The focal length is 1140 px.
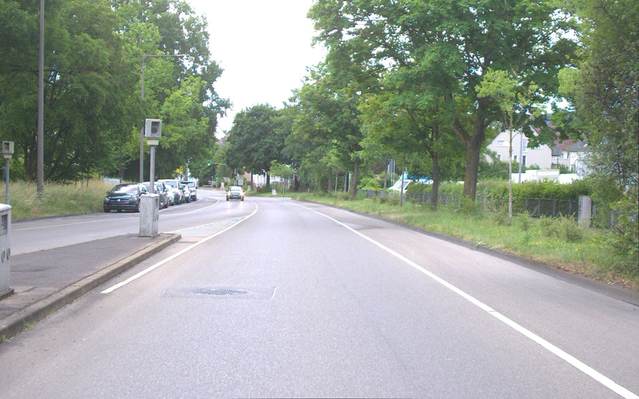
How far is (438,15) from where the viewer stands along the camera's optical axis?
38331 mm

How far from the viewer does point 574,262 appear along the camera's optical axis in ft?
63.5

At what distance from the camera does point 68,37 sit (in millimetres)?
52922

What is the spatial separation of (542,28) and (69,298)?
28.8m

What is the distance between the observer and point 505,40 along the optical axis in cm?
3803

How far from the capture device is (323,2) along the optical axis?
45.6 metres

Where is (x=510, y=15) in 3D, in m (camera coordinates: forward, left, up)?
(42.05, -7.11, 6.61)

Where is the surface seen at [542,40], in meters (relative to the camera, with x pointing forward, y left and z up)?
(42.41, -8.39, 5.73)

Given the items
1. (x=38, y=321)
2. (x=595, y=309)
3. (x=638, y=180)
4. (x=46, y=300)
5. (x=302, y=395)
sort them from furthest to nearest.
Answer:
(x=638, y=180), (x=595, y=309), (x=46, y=300), (x=38, y=321), (x=302, y=395)

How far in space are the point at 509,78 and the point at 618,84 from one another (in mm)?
14762

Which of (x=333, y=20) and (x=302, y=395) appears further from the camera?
(x=333, y=20)

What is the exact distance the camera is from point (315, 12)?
43055mm

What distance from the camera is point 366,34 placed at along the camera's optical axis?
137ft

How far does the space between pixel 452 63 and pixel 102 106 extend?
33.4 meters

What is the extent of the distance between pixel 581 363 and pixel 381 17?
36962mm

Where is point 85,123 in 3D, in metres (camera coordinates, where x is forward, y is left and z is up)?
(65.47, 13.31, 4.09)

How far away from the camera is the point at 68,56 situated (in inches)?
2101

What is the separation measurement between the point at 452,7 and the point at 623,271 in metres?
21.6

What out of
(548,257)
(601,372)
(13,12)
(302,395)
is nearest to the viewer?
(302,395)

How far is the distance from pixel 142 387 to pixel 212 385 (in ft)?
1.82

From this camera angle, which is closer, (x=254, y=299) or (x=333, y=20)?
(x=254, y=299)

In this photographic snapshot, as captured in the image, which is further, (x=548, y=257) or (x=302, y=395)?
(x=548, y=257)

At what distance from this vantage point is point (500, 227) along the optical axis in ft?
98.5
